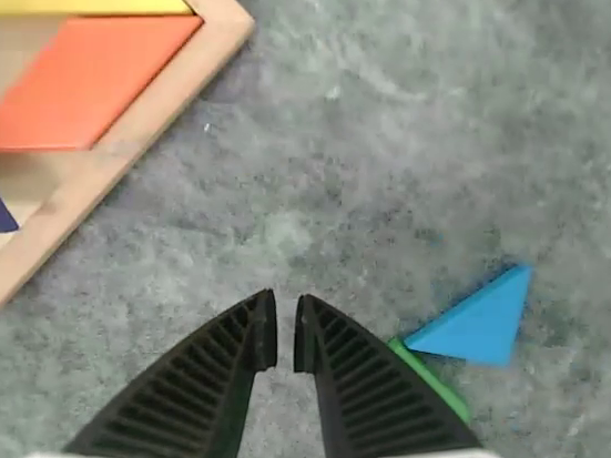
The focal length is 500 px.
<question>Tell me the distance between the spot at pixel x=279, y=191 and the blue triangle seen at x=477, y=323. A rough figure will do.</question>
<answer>8 cm</answer>
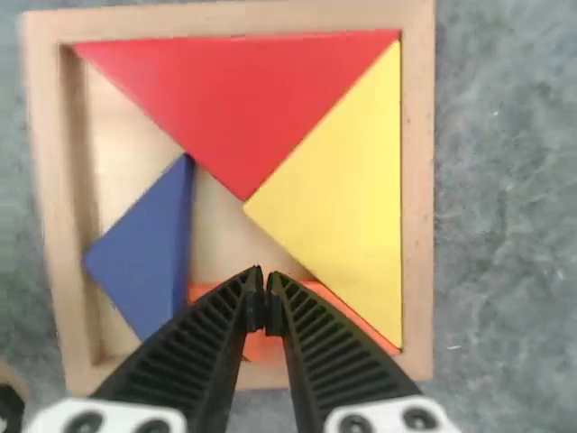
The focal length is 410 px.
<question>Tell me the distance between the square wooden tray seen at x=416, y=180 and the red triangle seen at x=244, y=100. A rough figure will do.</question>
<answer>6 cm</answer>
